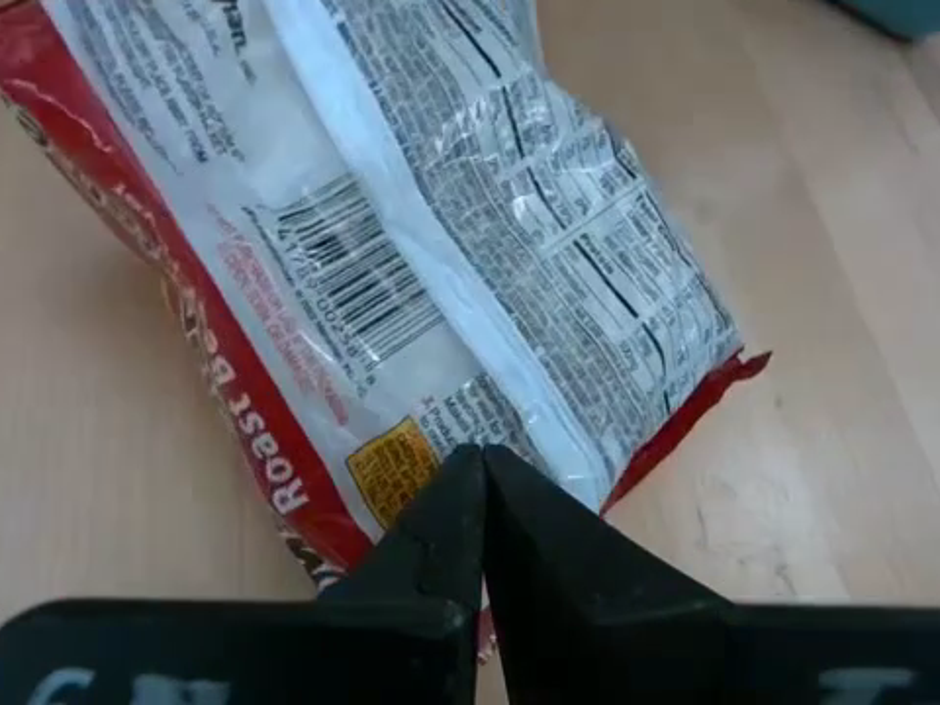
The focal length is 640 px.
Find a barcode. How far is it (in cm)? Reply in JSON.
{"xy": [353, 267], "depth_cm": 10.5}
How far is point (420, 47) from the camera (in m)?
0.116
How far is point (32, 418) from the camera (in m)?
0.117
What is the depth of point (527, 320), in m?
0.112
